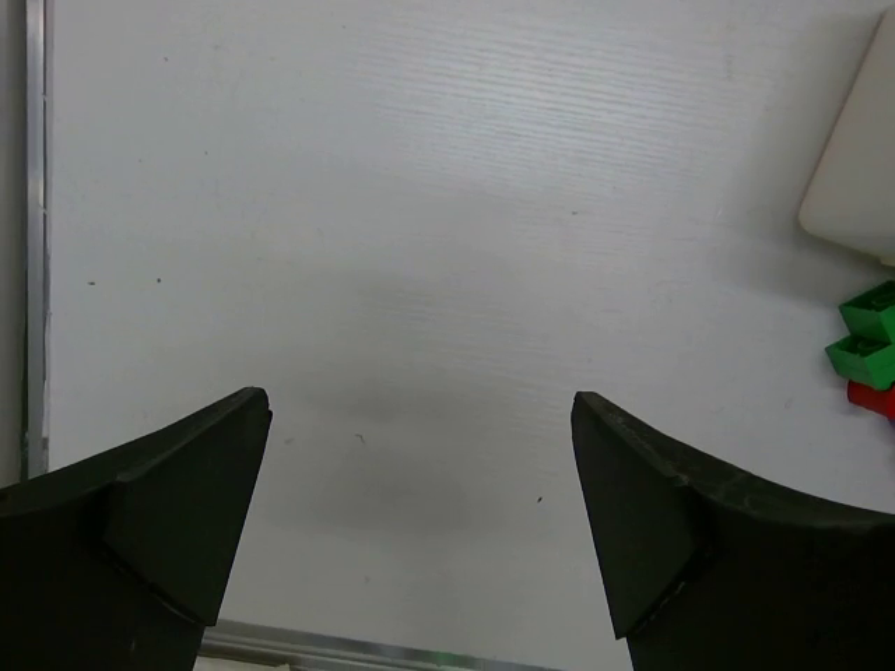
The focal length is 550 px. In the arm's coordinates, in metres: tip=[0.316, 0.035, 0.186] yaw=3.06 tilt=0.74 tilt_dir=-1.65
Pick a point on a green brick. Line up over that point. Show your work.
Green brick: pixel (862, 359)
Spot straight below the gripper: (432, 326)
Error right in the picture ≈ 0.231 m
Error up in the picture ≈ -0.014 m
Picture right, in the arm's axes = (cos(yaw), sin(yaw)) = (cos(3.06), sin(3.06)) = (-0.997, 0.082)
Picture up, in the arm's axes = (-sin(yaw), cos(yaw)) = (-0.082, -0.997)
Move = error right · picture right + error up · picture up = 0.231 · (-0.997, 0.082) + (-0.014) · (-0.082, -0.997) = (-0.229, 0.033) m
Goal = tip + move = (0.316, 0.035) + (-0.229, 0.033) = (0.087, 0.068) m
Distance to move = √((-0.229)² + 0.033²) = 0.231 m
Already lined up (within 0.02 m)? 0.231 ≥ 0.02, so no
